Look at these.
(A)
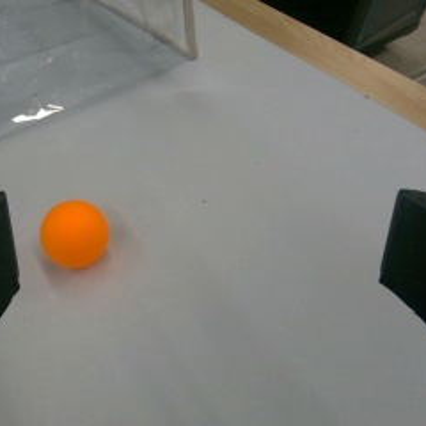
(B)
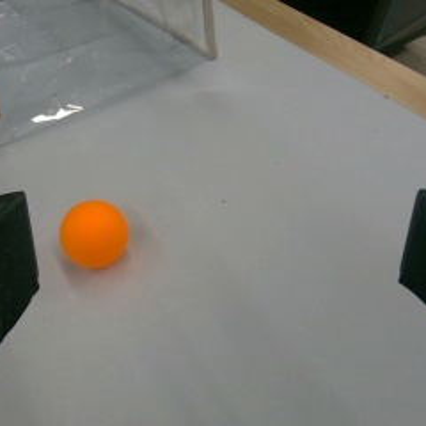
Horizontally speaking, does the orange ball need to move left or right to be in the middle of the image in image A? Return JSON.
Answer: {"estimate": "right"}
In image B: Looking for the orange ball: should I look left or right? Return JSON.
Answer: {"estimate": "left"}
